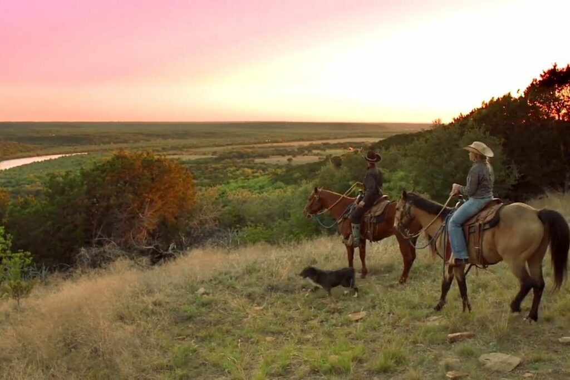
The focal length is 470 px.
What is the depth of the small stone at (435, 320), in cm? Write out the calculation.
Edges: (426, 321), (445, 320)
Actual span ≈ 27.9 cm
Apparent span = √((445 - 426)² + (321 - 320)²) = 19 px
Depth = focal length × actual span / apparent span = 470 × 27.9 / 19 = 690.2 cm
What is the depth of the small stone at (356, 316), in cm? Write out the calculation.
Edges: (348, 318), (366, 314)
Actual span ≈ 29.8 cm
Apparent span = √((366 - 348)² + (318 - 314)²) = 18 px
Depth = focal length × actual span / apparent span = 470 × 29.8 / 18 = 778.1 cm
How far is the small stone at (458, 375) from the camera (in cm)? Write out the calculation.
Edges: (445, 375), (468, 375)
Actual span ≈ 25.6 cm
Apparent span = 468 - 445 = 23 px
Depth = focal length × actual span / apparent span = 470 × 25.6 / 23 = 523.1 cm
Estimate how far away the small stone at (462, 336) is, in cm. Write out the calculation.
Edges: (447, 338), (474, 334)
Actual span ≈ 36.7 cm
Apparent span = √((474 - 447)² + (338 - 334)²) = 27 px
Depth = focal length × actual span / apparent span = 470 × 36.7 / 27 = 638.9 cm
